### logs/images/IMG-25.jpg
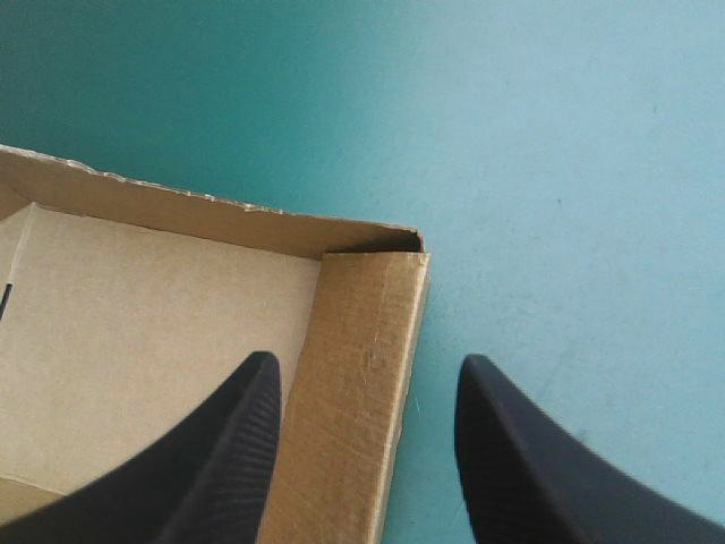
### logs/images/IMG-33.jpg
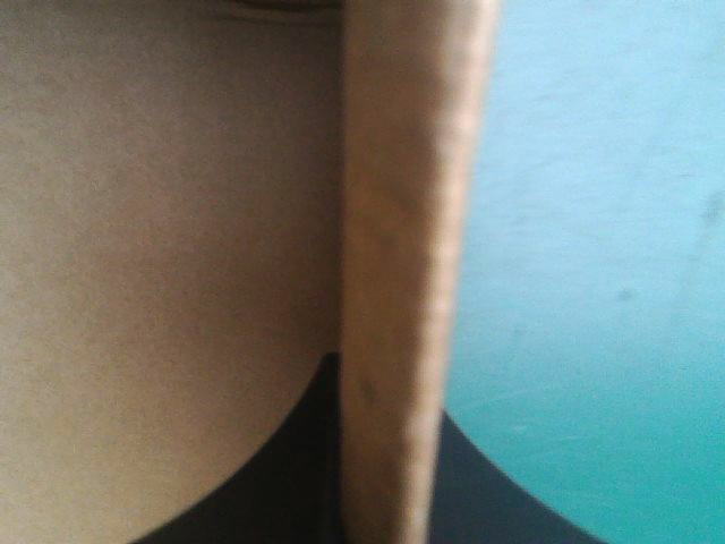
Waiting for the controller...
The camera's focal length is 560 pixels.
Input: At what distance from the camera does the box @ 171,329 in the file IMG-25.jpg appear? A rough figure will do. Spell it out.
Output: three hundred forty-six millimetres
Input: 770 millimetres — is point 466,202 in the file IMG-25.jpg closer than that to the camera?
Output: yes
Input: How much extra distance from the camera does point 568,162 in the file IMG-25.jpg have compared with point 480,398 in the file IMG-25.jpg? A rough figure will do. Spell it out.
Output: two hundred sixty-two millimetres
